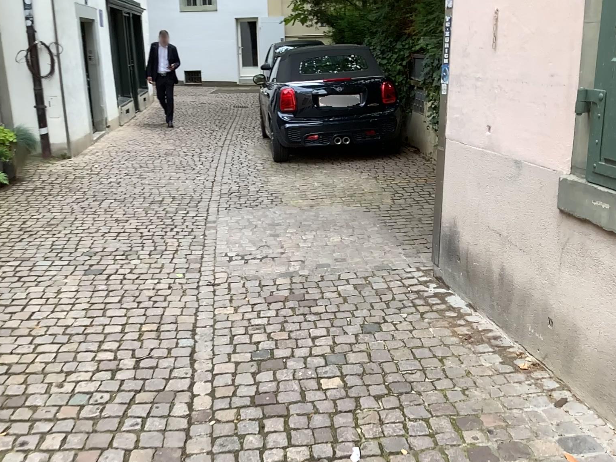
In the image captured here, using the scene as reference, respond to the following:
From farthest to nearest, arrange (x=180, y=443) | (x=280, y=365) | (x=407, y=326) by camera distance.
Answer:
1. (x=407, y=326)
2. (x=280, y=365)
3. (x=180, y=443)

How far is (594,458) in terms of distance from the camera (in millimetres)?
2327

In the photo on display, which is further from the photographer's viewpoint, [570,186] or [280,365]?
[280,365]

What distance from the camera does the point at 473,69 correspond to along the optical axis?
11.0ft

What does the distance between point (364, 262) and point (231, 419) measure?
203 cm

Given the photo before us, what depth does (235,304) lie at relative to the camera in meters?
3.77

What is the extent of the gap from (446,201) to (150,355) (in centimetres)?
194

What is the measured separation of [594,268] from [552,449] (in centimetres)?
70

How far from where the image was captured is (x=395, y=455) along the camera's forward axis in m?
2.37

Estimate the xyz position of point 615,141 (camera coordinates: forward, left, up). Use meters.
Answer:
(2.34, -1.10, 0.32)

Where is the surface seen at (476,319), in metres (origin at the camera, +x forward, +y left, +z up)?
(3.45, -0.89, -0.47)

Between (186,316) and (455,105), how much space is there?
6.31 feet

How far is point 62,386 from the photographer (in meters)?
2.86

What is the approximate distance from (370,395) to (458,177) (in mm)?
1464

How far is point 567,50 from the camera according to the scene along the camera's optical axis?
2.61 m

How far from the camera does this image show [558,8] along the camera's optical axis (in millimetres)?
2640

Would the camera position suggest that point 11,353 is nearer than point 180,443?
No

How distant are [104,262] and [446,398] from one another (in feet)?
8.97

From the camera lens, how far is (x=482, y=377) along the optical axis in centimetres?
288

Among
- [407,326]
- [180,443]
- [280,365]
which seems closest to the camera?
[180,443]

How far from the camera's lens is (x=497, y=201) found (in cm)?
326

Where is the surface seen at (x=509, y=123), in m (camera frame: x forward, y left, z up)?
(3.10, -0.96, 0.51)
